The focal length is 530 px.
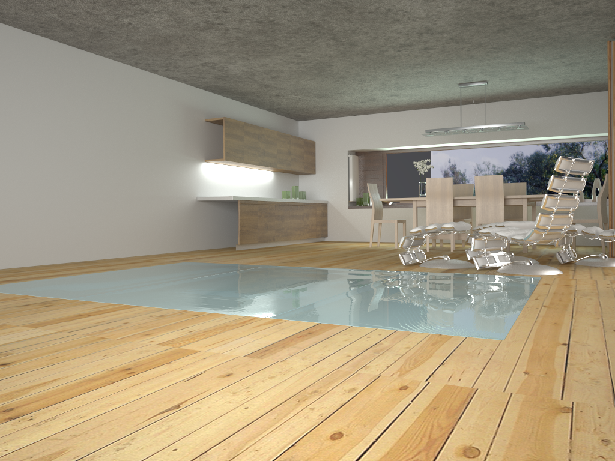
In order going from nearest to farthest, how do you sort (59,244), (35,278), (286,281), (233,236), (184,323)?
(184,323) → (286,281) → (35,278) → (59,244) → (233,236)

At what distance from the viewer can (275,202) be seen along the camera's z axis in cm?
881

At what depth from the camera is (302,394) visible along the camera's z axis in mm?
1513

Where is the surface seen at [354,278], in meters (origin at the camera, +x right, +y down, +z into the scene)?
(0.38, 0.52, 4.30)

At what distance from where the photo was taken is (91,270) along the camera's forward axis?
5.09 meters

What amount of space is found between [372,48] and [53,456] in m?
5.78

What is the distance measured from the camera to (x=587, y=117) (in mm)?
8550

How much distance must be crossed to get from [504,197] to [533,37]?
82.2 inches

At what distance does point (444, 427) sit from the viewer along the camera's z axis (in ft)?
4.18

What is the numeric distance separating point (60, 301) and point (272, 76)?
4932 millimetres

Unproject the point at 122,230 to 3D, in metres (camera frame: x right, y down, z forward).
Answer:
(-2.33, 0.20, 6.69)

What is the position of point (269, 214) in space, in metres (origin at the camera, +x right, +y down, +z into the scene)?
(-0.61, 0.00, 8.66)

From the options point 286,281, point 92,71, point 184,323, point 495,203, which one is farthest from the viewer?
point 495,203

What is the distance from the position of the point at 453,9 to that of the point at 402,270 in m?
2.51

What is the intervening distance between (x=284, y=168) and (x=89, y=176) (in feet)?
13.1

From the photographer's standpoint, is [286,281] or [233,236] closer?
[286,281]

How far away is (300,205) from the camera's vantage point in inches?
378

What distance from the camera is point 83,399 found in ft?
4.87

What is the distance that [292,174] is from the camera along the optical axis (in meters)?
10.7

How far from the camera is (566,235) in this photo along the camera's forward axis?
5.48m

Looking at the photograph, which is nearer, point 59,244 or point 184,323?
point 184,323

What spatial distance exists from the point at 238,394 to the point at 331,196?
915 cm

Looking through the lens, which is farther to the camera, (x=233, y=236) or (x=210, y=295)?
(x=233, y=236)
